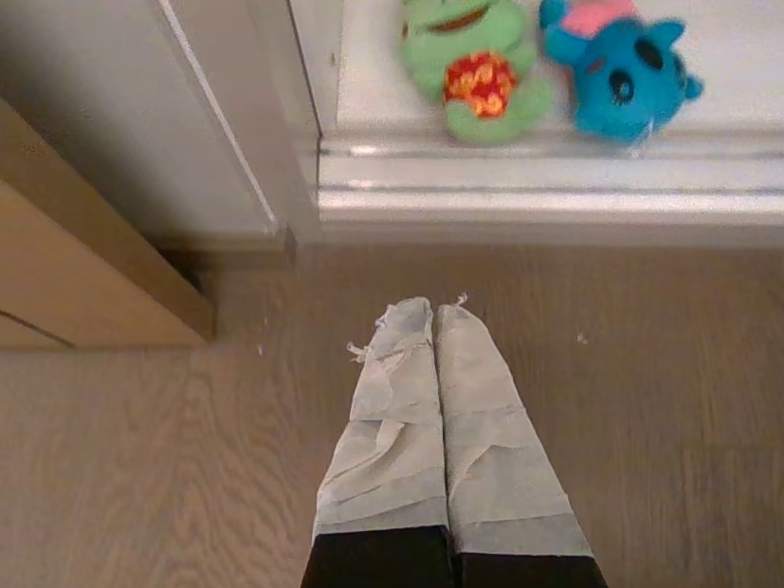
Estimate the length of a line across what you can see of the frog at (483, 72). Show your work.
Physical size ≈ 12.3 cm
Edge pixels: (408, 72), (530, 72)
Size in pixels = 530 - 408 = 122 px
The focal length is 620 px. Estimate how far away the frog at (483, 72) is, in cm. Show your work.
Distance = focal length * physical size / size in pixels = 620 * 12.3 / 122 = 62.5 cm
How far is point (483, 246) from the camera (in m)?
0.714
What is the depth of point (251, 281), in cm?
71.8
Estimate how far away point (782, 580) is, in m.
0.610
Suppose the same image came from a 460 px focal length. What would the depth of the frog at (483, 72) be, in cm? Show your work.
Distance = focal length * physical size / size in pixels = 460 * 12.3 / 122 = 46.4 cm
